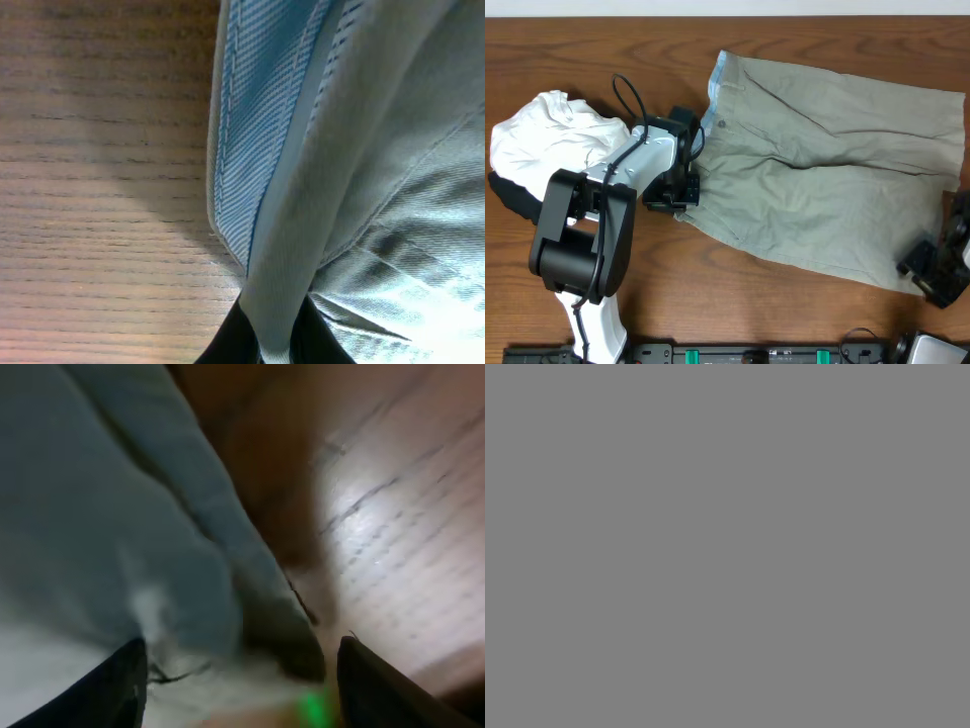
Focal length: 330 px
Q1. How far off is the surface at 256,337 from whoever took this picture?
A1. 71 millimetres

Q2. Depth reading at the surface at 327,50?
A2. 58 millimetres

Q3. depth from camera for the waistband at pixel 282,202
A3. 73 millimetres

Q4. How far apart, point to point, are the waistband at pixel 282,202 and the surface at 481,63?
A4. 48 millimetres

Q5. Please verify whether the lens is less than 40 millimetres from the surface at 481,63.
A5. no

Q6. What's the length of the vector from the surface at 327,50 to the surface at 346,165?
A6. 24 millimetres

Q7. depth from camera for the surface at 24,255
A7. 92 millimetres

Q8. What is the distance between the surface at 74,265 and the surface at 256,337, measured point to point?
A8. 54 millimetres

